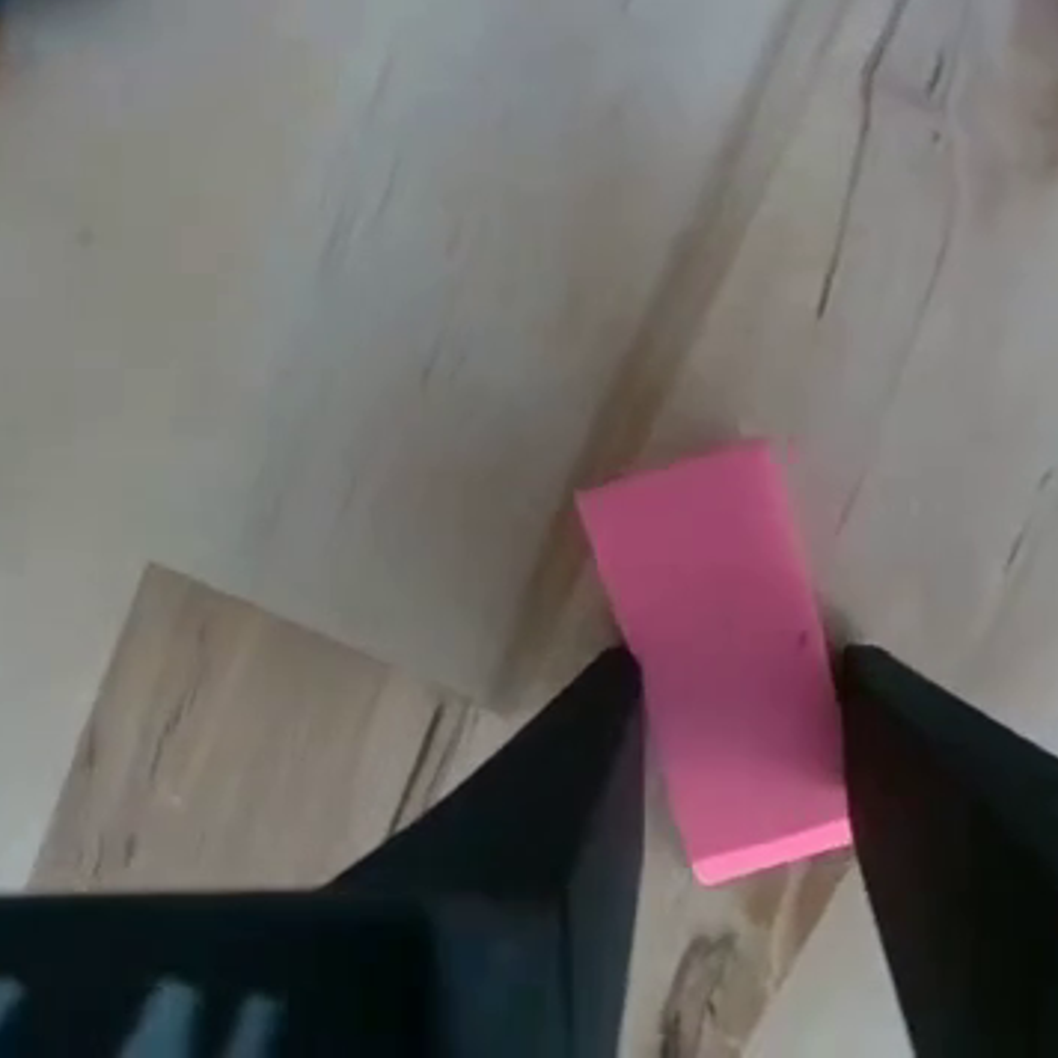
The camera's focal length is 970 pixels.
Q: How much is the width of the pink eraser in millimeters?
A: Maybe 18 mm.
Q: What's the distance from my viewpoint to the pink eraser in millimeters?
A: I'd estimate 94 mm.
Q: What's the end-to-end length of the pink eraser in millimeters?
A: Roughly 42 mm at its longest.
